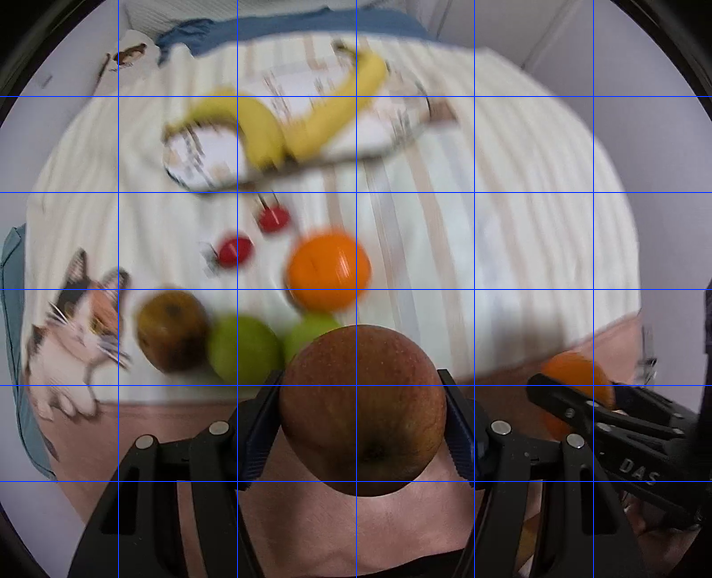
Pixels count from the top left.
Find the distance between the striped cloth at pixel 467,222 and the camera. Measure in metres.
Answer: about 0.242m
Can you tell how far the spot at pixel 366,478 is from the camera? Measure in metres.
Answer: about 0.079m
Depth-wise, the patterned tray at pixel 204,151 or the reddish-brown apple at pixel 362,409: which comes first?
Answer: the reddish-brown apple
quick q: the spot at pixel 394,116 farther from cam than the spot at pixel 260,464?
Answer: yes
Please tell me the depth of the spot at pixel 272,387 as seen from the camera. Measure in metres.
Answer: about 0.099m
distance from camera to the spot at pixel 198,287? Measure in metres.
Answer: about 0.205m
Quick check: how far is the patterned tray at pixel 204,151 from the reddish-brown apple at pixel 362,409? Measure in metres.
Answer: about 0.284m
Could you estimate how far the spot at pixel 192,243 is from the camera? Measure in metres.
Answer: about 0.205m
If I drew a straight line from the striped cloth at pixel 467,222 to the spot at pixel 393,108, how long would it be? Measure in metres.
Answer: about 0.143m
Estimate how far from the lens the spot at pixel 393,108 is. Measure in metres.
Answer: about 0.234m
